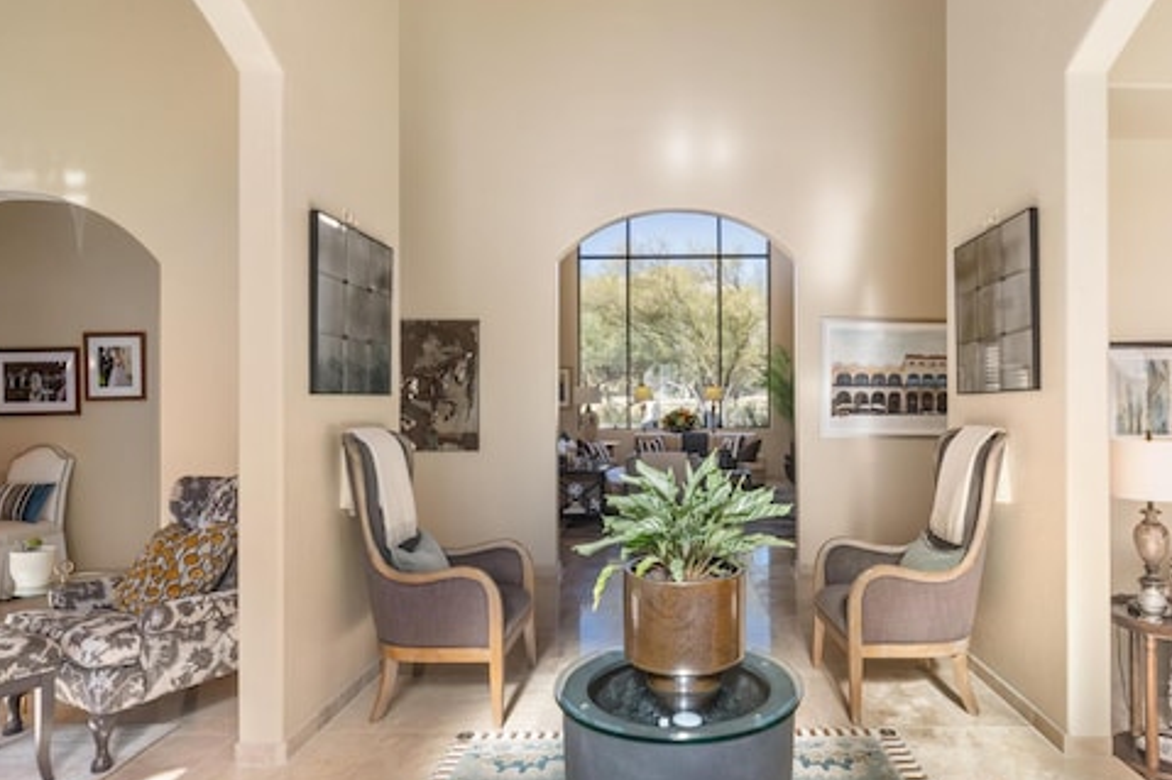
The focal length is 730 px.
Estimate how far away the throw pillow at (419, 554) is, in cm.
342.8
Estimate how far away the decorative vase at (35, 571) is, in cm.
354.5
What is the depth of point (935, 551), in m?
3.514
